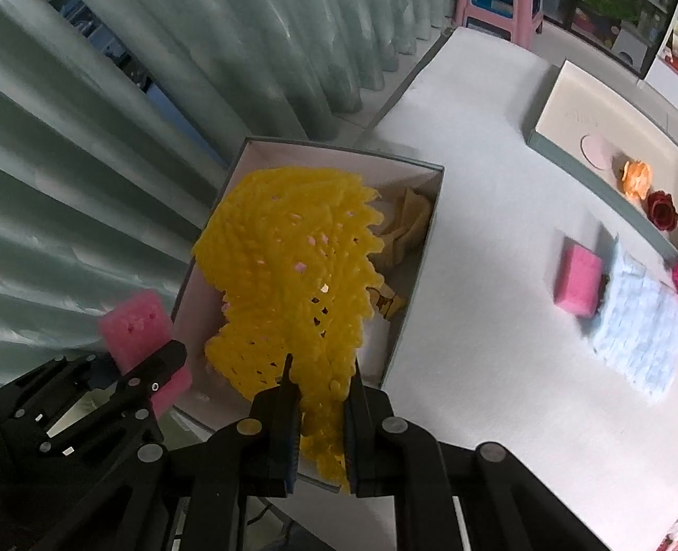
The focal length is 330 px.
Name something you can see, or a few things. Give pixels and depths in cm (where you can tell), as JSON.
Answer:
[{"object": "sponge", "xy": [141, 339]}, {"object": "box lid", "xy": [606, 197]}, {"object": "white table", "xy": [484, 144], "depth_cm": 36.2}, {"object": "light blue fluffy cloth", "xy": [642, 328]}, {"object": "yellow foam net", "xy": [290, 271]}]

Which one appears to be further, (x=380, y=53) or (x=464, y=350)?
(x=380, y=53)

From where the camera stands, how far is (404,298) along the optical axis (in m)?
0.327

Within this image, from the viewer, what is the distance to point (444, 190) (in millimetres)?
356

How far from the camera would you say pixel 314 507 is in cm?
29.2

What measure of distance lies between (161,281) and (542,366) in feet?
3.102

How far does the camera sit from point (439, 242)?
34.3cm

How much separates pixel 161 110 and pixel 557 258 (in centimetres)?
69.0

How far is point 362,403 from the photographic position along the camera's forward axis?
87mm

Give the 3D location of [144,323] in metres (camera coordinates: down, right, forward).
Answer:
(0.033, -0.135, 0.197)

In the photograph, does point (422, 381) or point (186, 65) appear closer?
point (422, 381)

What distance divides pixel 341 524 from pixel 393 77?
1354mm

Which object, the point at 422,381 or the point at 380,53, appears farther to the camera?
the point at 380,53

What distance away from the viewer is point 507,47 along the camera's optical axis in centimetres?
40.7

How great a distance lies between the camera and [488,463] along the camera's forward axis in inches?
2.46

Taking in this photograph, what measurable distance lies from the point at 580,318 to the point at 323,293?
0.337 m

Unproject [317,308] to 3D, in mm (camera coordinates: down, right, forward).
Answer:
(10, -6, 100)

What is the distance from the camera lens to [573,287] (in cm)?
28.1
